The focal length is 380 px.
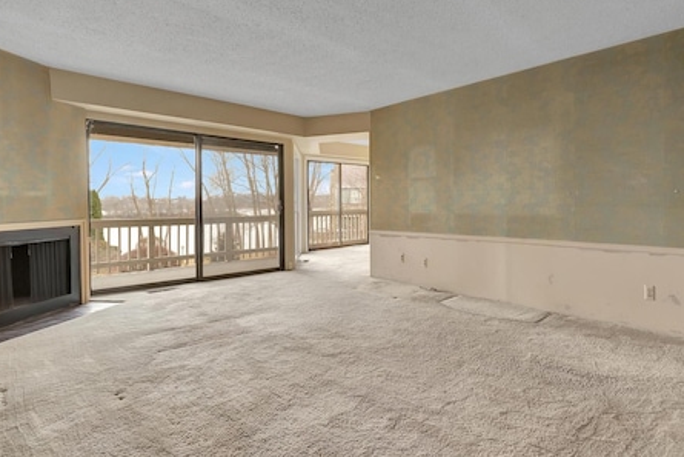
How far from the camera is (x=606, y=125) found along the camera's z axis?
10.3 ft

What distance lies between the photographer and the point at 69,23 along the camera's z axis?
324 cm

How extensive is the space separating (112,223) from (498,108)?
5883 millimetres

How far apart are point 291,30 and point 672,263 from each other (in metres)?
3.68

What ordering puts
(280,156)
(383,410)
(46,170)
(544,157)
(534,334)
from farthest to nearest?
(280,156) > (46,170) > (544,157) > (534,334) > (383,410)

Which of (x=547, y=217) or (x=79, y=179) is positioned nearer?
(x=547, y=217)

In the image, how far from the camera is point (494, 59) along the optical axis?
3518mm

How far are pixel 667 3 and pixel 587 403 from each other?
8.99 ft

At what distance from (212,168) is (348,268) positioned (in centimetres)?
265

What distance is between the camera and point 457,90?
453cm

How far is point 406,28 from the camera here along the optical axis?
9.68 ft

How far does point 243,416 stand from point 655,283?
10.8 feet

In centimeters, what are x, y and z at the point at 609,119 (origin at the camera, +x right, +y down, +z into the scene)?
(246, -100, 312)

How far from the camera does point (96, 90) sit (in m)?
4.64

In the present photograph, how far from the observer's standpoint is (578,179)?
11.1 feet

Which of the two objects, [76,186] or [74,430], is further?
[76,186]

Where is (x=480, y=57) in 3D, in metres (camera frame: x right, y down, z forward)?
(1.37, -1.67, 3.49)

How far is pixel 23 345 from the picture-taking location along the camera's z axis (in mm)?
3577

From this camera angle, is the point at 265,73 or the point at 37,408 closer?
the point at 37,408

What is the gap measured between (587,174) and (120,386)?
3990 millimetres

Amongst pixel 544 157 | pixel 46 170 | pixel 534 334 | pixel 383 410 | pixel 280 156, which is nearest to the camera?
pixel 383 410

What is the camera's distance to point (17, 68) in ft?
13.6

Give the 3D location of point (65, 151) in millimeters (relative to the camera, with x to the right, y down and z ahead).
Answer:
(-2951, -869, 4725)
